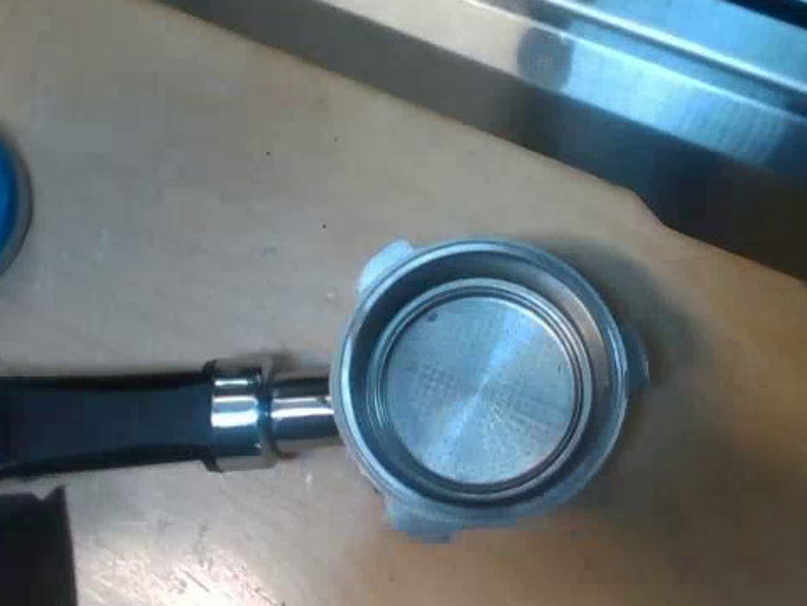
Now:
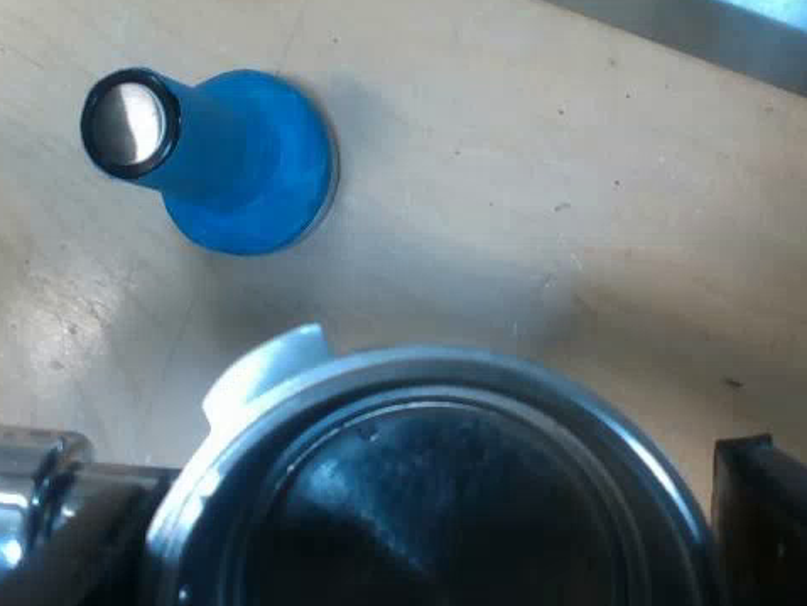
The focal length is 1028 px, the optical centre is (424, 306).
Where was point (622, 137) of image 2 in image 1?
[328, 179]
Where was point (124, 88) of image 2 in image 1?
out of view
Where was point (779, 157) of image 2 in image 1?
[482, 200]
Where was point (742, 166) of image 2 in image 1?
[446, 209]
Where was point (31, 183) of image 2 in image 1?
out of view
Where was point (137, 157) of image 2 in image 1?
out of view
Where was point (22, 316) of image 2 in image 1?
out of view
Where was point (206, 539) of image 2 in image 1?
on the gripper
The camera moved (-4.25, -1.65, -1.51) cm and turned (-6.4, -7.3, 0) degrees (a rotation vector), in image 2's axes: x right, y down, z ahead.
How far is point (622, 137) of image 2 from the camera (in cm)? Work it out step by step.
In image 1: (328, 179)
Lens distortion: small
With the camera's turn undone = (328, 179) rotated by (6.4, 7.3, 0) degrees = (459, 61)
Disparity in x = 459 − 622 = -163 px
Pixels from centre = 459 − 424 = 35 px
Depth = (focal length × move right − pixels from centre × move ahead) ÷ disparity = (1028 × (-4.25) − 35 × (-1.51)) ÷ (-163) = (-4369 − (-52.85)) ÷ (-163) = -4316.15 ÷ (-163) = 26.5 cm
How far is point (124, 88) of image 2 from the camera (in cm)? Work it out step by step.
In image 1: out of view, so can't triangulate
Depth ≈ 22.7 cm
